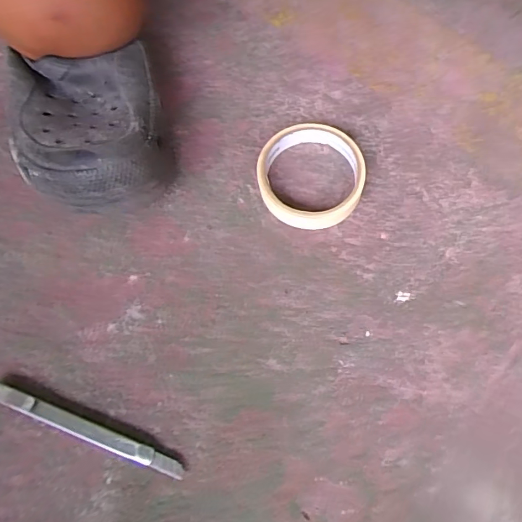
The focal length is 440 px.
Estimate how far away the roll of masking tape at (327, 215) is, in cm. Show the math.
Edges: (256, 172), (366, 172)
Real span ≈ 9.2 cm
Span in pixels = 366 - 256 = 110 px
Distance = focal length · real span / span in pixels = 440 · 9.2 / 110 = 36.8 cm
